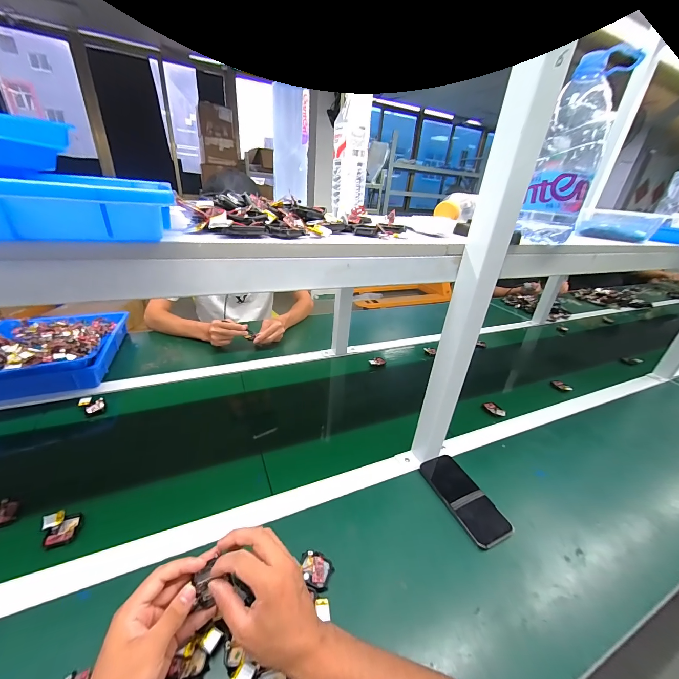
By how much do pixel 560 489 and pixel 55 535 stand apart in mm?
814

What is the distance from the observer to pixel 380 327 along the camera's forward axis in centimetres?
192.9

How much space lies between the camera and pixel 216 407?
3.779 ft

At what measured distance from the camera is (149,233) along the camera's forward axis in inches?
10.16

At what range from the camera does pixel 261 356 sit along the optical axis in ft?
3.036

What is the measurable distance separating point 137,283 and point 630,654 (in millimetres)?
1480

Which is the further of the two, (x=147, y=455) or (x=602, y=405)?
(x=147, y=455)

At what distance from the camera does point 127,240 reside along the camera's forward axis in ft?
0.829

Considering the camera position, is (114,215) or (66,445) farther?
(66,445)

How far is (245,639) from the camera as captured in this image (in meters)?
0.275

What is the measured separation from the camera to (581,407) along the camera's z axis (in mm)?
792

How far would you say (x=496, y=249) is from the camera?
1.259ft

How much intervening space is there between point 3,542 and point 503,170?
0.806 meters

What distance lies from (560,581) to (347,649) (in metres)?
0.328

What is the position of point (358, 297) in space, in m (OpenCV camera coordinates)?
(0.184, -0.400, 2.789)

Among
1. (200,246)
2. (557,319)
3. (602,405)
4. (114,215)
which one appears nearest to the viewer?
(114,215)

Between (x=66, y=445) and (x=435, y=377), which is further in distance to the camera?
(x=66, y=445)

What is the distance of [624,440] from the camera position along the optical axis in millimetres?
692

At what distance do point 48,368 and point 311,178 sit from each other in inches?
45.89

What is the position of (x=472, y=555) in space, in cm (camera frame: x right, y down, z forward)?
(19.7, 31.8, 42.9)

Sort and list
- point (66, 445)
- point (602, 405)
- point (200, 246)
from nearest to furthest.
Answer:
point (200, 246), point (602, 405), point (66, 445)

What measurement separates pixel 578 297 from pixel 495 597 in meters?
1.561

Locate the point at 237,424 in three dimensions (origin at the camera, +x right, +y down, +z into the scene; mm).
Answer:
(-408, 342, 1168)
